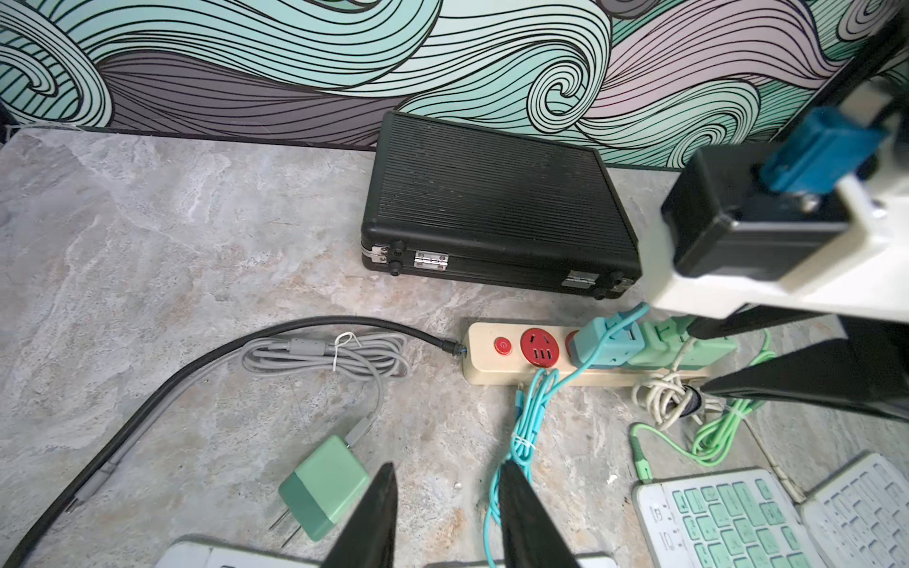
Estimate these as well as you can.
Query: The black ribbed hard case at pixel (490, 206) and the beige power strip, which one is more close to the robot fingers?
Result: the beige power strip
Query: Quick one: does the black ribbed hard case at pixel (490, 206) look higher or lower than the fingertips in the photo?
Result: higher
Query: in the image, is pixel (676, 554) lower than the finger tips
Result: yes
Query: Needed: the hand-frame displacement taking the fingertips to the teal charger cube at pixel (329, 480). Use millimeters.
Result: 79 mm left, then 113 mm down, then 74 mm forward
